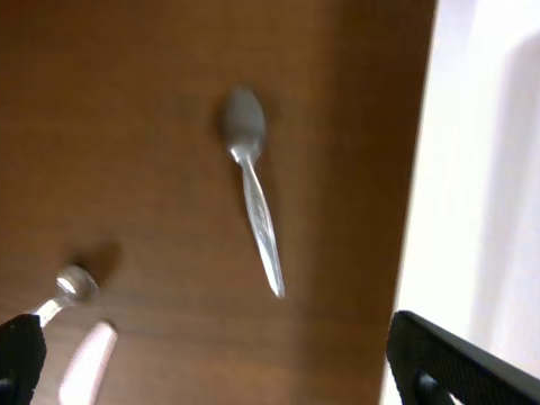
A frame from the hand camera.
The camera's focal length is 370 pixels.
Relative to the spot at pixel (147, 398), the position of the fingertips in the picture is higher.
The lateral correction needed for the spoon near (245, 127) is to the right.
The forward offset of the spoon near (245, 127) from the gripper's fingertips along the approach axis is 15.1 cm.
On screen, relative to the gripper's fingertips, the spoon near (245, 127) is higher.
